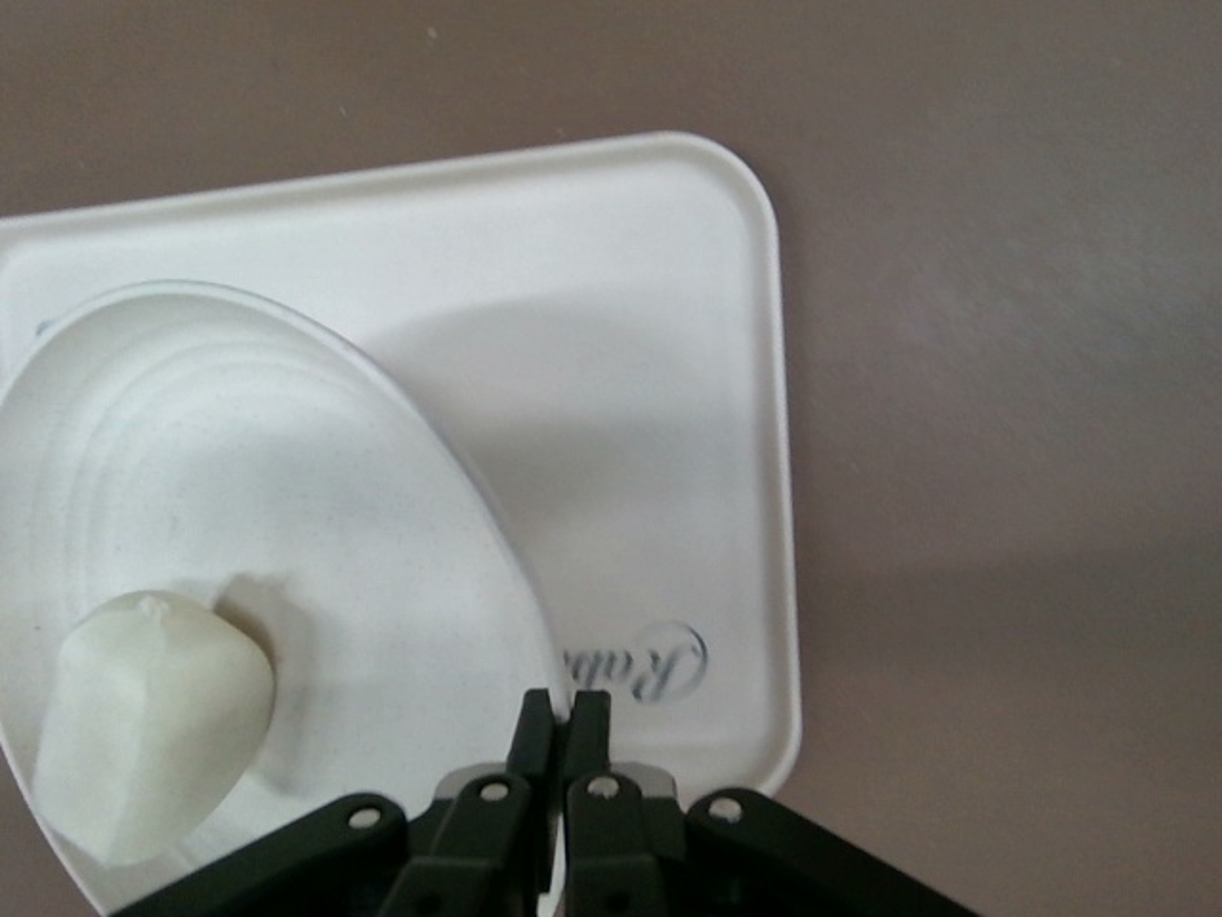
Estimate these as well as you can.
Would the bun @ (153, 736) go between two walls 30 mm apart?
nope
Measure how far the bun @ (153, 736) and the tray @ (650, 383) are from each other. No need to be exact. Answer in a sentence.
My estimate is 165 mm.
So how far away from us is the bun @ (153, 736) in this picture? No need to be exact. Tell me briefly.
169 mm or so.
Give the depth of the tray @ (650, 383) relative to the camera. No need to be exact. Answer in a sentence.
That's 243 mm.
